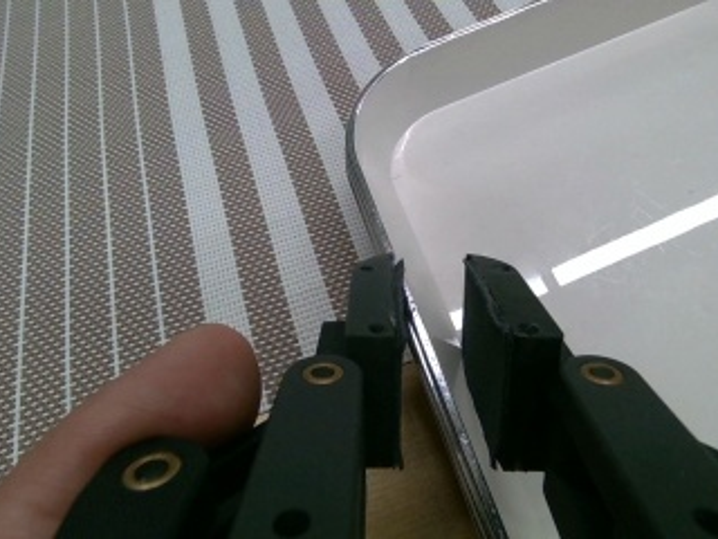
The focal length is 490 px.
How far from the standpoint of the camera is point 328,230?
14.6 centimetres

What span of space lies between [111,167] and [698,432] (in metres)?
0.183

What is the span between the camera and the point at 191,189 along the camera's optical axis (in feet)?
0.525

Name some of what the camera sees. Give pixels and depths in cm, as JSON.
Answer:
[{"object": "placemat", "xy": [81, 169], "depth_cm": 17.0}, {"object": "white floor", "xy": [629, 178], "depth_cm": 13.1}]

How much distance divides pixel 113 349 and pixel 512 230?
0.365 ft

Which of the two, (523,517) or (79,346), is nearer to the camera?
(523,517)

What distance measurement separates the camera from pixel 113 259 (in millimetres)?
149

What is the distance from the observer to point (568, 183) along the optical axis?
0.133m

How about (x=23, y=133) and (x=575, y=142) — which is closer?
(x=575, y=142)

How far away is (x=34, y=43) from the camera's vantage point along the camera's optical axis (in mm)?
212

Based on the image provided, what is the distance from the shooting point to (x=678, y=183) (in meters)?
0.128

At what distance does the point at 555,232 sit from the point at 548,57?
0.068 metres

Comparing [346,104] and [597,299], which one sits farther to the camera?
[346,104]

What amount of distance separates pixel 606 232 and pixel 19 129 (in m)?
0.202

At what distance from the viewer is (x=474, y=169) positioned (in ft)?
0.459

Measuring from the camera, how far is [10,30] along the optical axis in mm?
218

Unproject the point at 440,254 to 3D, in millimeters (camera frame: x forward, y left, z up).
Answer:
(124, -21, 4)

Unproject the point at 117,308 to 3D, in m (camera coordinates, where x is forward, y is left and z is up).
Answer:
(0.140, 0.067, -0.011)
